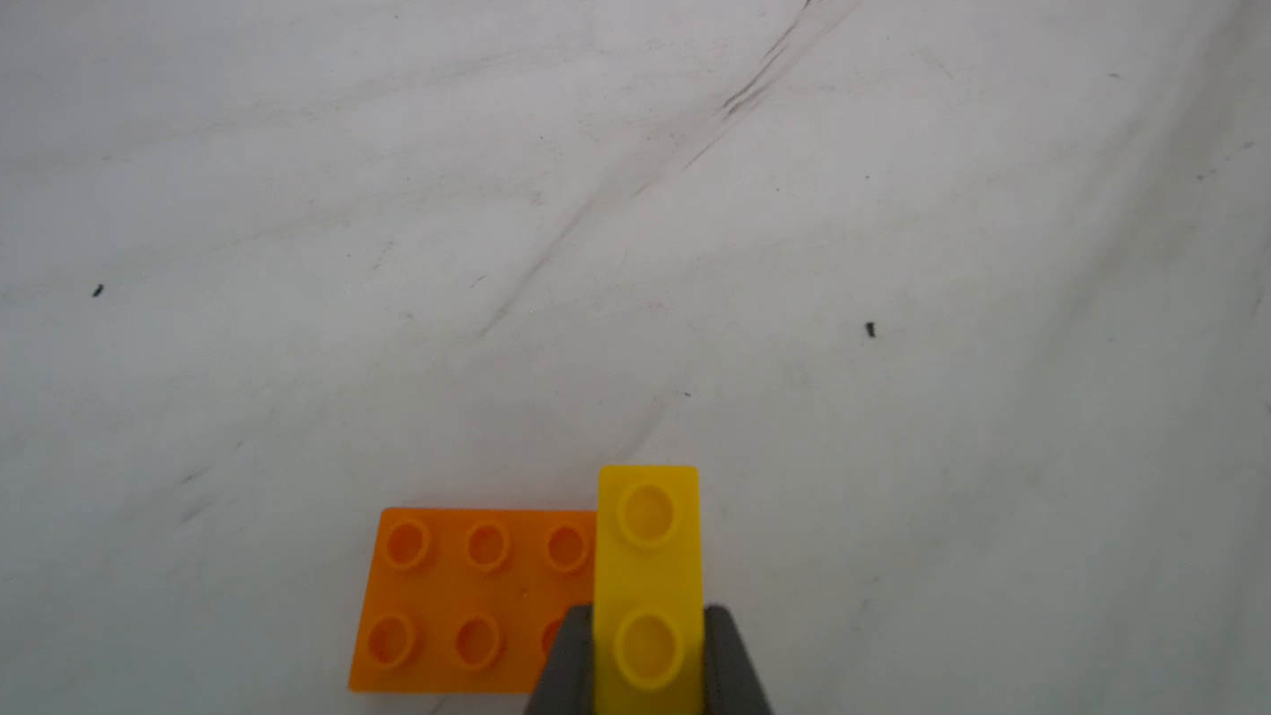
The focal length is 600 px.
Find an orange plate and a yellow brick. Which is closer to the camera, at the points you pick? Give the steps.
Orange plate: pixel (478, 576), depth ≈ 11.9 cm
Yellow brick: pixel (650, 625), depth ≈ 8.1 cm
Compare the depths: 8.1 < 11.9
Closer: yellow brick
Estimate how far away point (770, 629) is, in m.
0.129
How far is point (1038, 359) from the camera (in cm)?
16.2
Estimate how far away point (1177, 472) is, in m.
0.150
